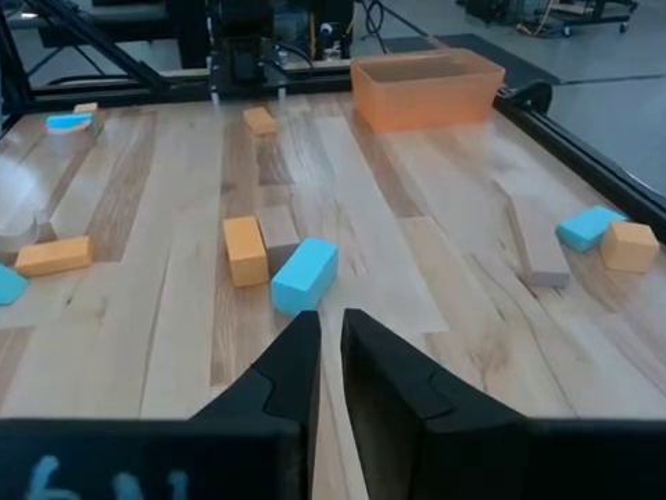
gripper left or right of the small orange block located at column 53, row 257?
right
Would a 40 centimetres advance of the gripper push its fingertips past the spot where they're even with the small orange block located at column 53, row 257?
yes
